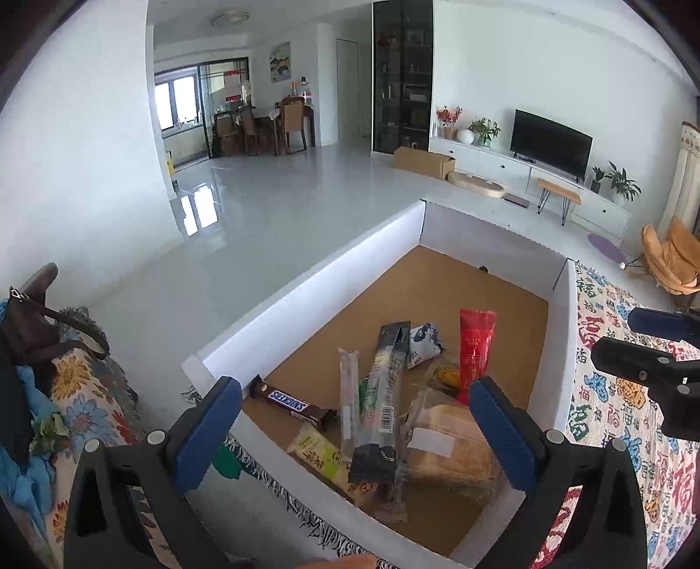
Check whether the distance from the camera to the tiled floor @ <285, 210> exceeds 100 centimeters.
yes

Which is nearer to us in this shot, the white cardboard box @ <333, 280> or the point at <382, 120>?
the white cardboard box @ <333, 280>

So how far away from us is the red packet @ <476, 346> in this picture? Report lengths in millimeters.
252 millimeters

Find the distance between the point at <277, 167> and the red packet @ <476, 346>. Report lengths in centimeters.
329.8 centimeters

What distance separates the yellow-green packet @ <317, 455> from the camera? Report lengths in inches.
8.8 inches

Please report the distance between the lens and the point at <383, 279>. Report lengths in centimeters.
42.7 centimeters

